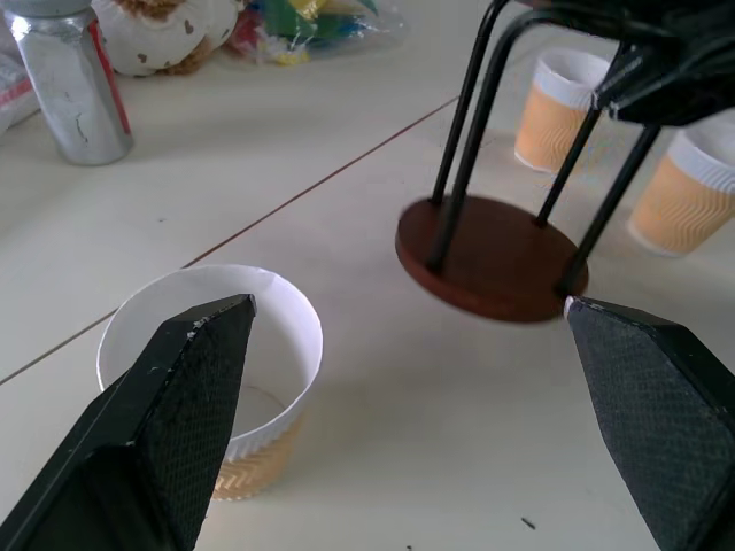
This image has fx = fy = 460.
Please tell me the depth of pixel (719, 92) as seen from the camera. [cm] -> approx. 13.9 centimeters
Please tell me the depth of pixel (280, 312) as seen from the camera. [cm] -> approx. 17.5 centimeters
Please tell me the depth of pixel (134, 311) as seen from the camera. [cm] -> approx. 15.8 centimeters
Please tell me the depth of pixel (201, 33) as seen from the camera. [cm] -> approx. 37.8 centimeters
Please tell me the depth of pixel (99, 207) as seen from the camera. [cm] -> approx. 28.7 centimeters
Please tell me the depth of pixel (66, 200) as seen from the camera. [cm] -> approx. 28.6 centimeters
